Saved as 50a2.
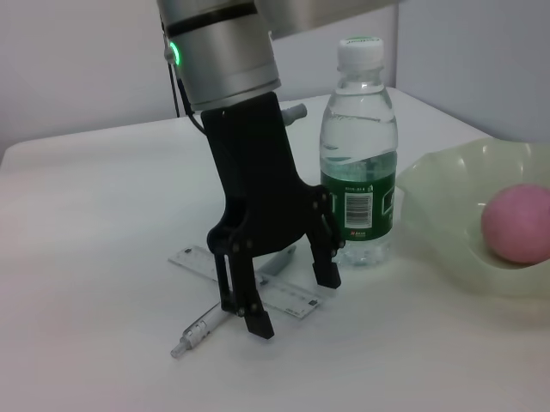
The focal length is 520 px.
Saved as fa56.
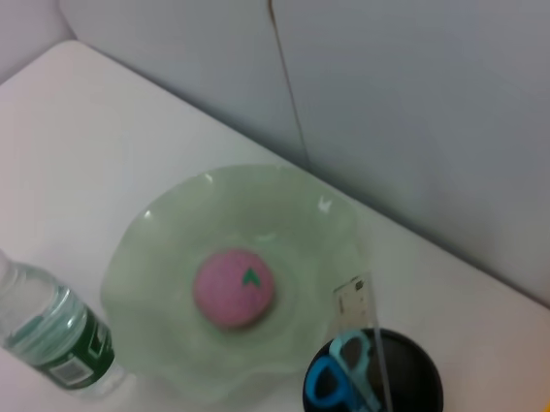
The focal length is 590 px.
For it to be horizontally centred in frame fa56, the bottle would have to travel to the right.
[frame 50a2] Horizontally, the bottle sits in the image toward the right.
